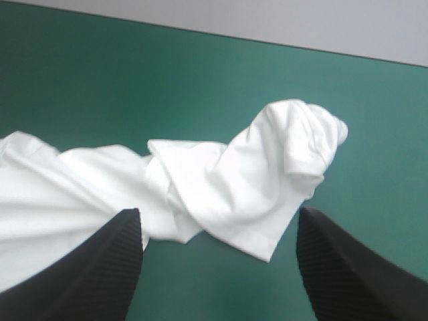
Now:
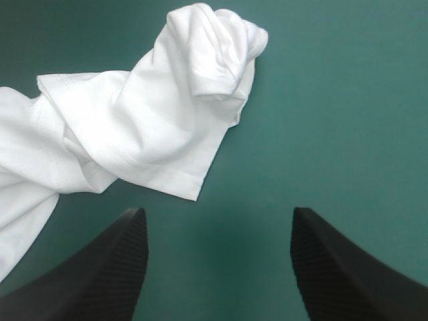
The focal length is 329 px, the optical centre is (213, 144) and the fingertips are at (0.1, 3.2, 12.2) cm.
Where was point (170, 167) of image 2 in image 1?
[250, 228]
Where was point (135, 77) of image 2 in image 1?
[231, 151]
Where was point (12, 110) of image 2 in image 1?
[130, 166]
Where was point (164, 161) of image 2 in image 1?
[248, 222]
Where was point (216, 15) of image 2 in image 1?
[311, 111]
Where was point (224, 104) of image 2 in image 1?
[306, 181]
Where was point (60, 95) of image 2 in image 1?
[169, 158]
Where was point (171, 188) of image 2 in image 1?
[249, 247]
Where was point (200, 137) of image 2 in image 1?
[279, 206]
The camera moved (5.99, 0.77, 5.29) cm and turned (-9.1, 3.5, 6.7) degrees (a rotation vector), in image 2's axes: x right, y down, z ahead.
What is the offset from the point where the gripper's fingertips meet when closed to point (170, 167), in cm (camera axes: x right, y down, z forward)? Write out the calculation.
In image 1: (250, 228)
Lens distortion: small
Corrected for the turn = (250, 228) rotated by (9.1, -3.5, -6.7) degrees = (235, 170)
Parallax in x = 235 - 170 = 65 px
Pixels from centre = 235 - 213 = 22 px
Depth = (focal length * move right - pixels from centre * move ahead) / parallax = (329 * 5.99 - 22 * 5.29) / 65 = (1970.71 - 116.38) / 65 = 1854.33 / 65 = 28.5 cm
Right of the camera = (x - centre x) * depth / focal length = (170 - 213) * 28.5 / 329 = -3.7 cm
Down from the camera = (y - centre y) * depth / focal length = (167 - 144) * 28.5 / 329 = 2.0 cm
From the fingertips = (right, down, depth) - fingertips = (-3.7, 2.0, 28.5) - (0.1, 3.2, 12.2) = (-3.8, -1.2, 16.3) cm
Between the fingers? no
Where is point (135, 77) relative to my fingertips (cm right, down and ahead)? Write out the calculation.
In image 1: (231, 151)
Lens distortion: small
Corrected for the turn = (231, 151) rotated by (9.1, -3.5, -6.7) degrees = (209, 98)
Parallax in x = 209 - 135 = 74 px
Pixels from centre = 209 - 213 = -4 px
Depth = (focal length * move right - pixels from centre * move ahead) / parallax = (329 * 5.99 - (-4) * 5.29) / 74 = (1970.71 - (-21.16)) / 74 = 1991.87 / 74 = 26.9 cm
Right of the camera = (x - centre x) * depth / focal length = (135 - 213) * 26.9 / 329 = -6.4 cm
Down from the camera = (y - centre y) * depth / focal length = (77 - 144) * 26.9 / 329 = -5.5 cm
From the fingertips = (right, down, depth) - fingertips = (-6.4, -5.5, 26.9) - (0.1, 3.2, 12.2) = (-6.5, -8.7, 14.7) cm
Between the fingers? no
